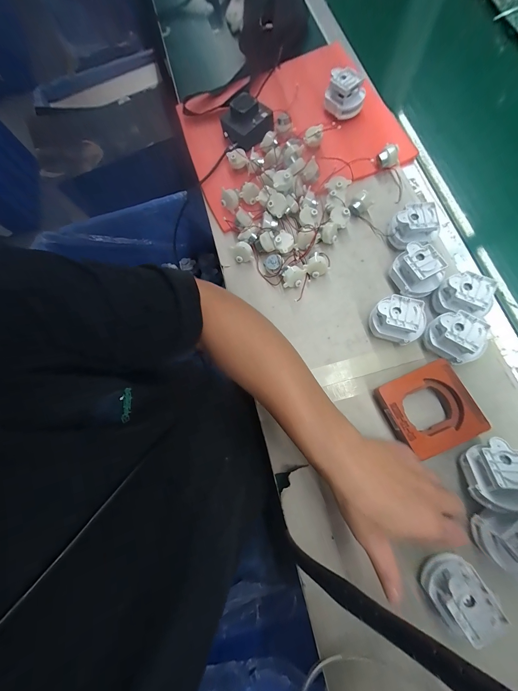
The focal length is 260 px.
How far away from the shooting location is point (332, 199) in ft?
1.435

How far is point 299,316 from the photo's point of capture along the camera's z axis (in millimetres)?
410

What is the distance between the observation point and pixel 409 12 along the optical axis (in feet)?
2.990

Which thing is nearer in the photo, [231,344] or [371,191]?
[231,344]

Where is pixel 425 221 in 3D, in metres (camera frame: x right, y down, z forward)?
(0.242, -0.181, 0.379)

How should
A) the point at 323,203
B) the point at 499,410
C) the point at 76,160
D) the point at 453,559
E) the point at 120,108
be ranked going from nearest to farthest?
the point at 453,559 → the point at 499,410 → the point at 323,203 → the point at 76,160 → the point at 120,108

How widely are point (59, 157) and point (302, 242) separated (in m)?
0.889

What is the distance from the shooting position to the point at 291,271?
0.402m

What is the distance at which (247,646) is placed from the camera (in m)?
0.652

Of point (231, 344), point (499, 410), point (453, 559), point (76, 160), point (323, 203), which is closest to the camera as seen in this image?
point (231, 344)

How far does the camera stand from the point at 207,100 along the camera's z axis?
549mm

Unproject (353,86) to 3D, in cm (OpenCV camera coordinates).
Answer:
(16.8, -45.9, 46.2)

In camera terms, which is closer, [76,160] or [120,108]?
[76,160]

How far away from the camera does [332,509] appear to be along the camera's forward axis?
354 millimetres

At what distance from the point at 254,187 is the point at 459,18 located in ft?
2.814

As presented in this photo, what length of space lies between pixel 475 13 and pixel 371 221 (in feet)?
2.286

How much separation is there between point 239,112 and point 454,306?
49.8cm

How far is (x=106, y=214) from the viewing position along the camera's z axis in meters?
0.732

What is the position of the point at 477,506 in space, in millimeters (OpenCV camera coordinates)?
(269, 198, 321)

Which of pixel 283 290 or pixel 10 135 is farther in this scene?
pixel 10 135

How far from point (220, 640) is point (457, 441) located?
806 millimetres

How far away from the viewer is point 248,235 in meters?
0.436

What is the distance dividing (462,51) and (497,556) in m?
1.142
